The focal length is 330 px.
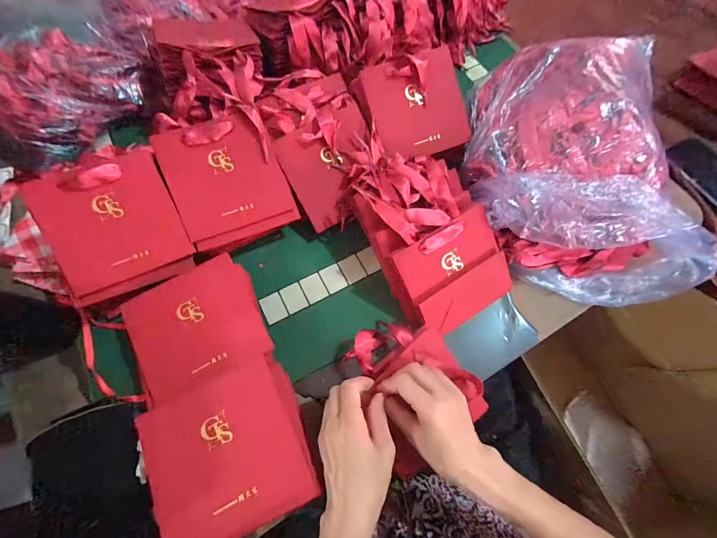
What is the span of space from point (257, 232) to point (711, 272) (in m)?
0.556

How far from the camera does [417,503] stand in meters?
0.459

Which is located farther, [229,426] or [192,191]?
[192,191]

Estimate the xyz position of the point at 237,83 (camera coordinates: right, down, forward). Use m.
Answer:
(-0.168, -0.257, 0.459)

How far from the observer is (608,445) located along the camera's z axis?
81.9 centimetres

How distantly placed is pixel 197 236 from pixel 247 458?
270 mm

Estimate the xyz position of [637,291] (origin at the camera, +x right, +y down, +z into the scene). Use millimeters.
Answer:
(375, 30, 446)

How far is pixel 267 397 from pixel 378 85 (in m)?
0.434

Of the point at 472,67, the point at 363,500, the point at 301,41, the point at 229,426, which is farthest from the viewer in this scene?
the point at 472,67

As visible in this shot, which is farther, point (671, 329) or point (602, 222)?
point (671, 329)

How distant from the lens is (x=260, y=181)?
44.8 centimetres

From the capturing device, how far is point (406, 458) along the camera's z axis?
1.352ft

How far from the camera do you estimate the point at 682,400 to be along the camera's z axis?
2.302ft

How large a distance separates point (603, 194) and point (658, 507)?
33.50 inches

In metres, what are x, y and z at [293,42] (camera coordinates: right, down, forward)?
(-0.101, -0.350, 0.511)

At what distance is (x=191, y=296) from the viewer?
16.20 inches

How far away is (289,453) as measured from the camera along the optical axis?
341mm

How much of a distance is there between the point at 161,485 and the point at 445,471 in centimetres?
27.3

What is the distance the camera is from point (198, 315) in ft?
1.299

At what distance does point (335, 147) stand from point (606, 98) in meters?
0.346

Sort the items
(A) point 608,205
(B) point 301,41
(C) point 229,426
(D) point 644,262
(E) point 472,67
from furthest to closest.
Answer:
(E) point 472,67 → (B) point 301,41 → (D) point 644,262 → (A) point 608,205 → (C) point 229,426

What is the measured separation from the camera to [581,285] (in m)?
0.463

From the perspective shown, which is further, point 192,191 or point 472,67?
point 472,67
